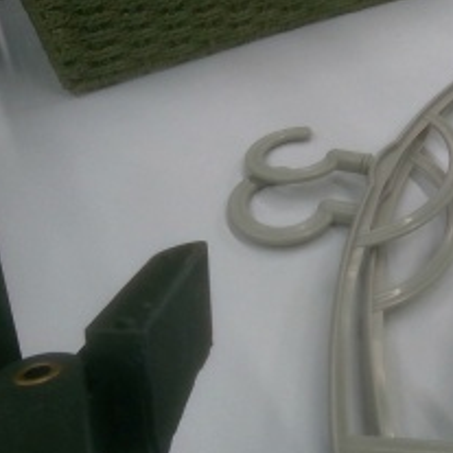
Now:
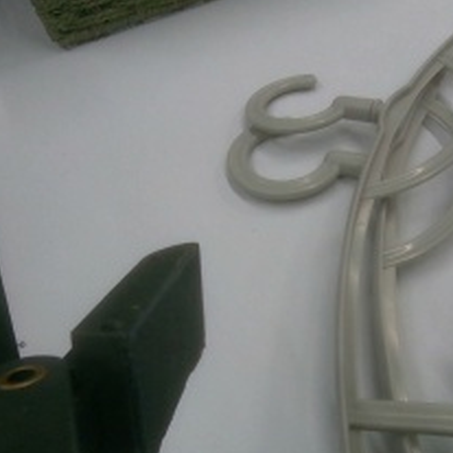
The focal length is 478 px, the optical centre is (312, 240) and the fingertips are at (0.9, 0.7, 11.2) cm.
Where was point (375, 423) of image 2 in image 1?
out of view
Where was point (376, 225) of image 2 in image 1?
[366, 271]
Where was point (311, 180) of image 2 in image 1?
[307, 227]
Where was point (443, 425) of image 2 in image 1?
out of view
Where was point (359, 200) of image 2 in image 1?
[351, 247]
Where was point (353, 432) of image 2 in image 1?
out of view
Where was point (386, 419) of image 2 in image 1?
out of view
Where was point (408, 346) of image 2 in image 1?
[394, 387]
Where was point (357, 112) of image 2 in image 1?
[349, 165]
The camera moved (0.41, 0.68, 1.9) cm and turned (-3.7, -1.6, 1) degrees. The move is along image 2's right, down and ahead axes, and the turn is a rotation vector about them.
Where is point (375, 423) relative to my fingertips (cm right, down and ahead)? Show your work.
Match in image 1: out of view, so can't triangulate
Estimated depth ≈ 17.1 cm
Right of the camera = (x − centre x) × depth / focal length = (375 − 312) × 17.1 / 478 = 2.3 cm
Down from the camera = (y − centre y) × depth / focal length = (423 − 240) × 17.1 / 478 = 6.5 cm
Offset = (right, down, depth) − fingertips = (2.3, 6.5, 17.1) − (0.9, 0.7, 11.2) = (1.4, 5.8, 5.9) cm
If I closed now, would that point be between the fingertips? no
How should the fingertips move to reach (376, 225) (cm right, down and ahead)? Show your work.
Match in image 1: (366, 271)
Lens distortion: small
With the camera's turn undone = (366, 271) rotated by (3.7, 1.6, -1) degrees = (380, 239)
Shift in y = 239 − 225 = 14 px
Pixels from centre = 239 − 240 = -1 px
Depth = (focal length × move down − pixels from centre × move ahead) / shift = (478 × 0.68 − (-1) × 1.9) / 14 = (325.04 − (-1.9)) / 14 = 326.94 / 14 = 23.4 cm
Right of the camera = (x − centre x) × depth / focal length = (376 − 312) × 23.4 / 478 = 3.1 cm
Down from the camera = (y − centre y) × depth / focal length = (225 − 240) × 23.4 / 478 = -0.7 cm
Offset = (right, down, depth) − fingertips = (3.1, -0.7, 23.4) − (0.9, 0.7, 11.2) = (2.2, -1.4, 12.2) cm
If I closed now, would that point be between the fingertips? no
